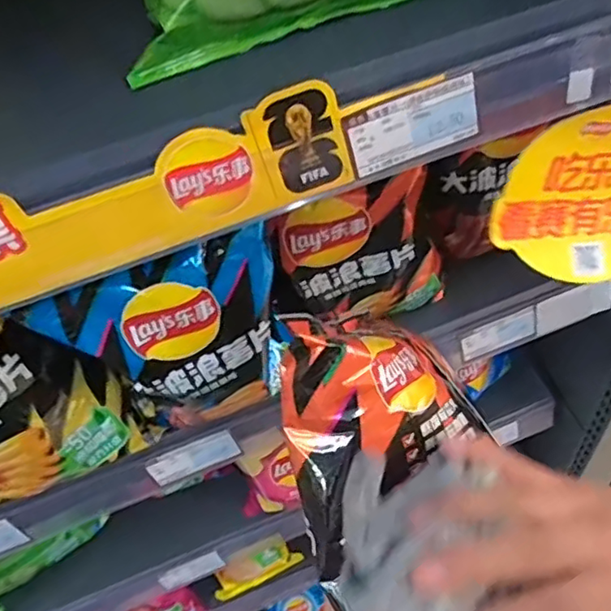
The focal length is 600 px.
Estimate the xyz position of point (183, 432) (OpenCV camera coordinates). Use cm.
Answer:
(-9.7, 10.7, 50.5)

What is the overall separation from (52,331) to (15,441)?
0.346 feet

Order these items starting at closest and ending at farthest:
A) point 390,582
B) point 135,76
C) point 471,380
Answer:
point 390,582
point 135,76
point 471,380

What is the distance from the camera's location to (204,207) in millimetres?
340

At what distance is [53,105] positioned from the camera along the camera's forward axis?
1.763 ft

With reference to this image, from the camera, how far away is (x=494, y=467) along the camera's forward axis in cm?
24.6

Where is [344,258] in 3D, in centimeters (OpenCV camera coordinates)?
(3.1, -3.1, 43.8)

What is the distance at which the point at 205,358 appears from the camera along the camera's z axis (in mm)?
420

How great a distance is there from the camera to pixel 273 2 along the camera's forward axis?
0.34 meters

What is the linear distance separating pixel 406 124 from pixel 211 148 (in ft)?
0.34

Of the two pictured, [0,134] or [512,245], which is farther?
[0,134]

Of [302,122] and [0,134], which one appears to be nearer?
[302,122]

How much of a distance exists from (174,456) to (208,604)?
18.98 inches

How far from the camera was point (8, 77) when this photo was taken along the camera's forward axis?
20.42 inches

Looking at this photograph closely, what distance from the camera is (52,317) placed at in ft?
1.25

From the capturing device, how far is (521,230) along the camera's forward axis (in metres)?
0.34

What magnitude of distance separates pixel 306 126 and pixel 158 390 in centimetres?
20.2

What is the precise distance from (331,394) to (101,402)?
11.29 inches

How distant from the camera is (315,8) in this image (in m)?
0.37

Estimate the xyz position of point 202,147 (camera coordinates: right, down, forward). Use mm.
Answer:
(-48, -76, 323)

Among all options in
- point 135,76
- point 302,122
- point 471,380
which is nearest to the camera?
point 302,122

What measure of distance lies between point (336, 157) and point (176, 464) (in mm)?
312

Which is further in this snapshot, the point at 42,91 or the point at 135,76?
the point at 42,91
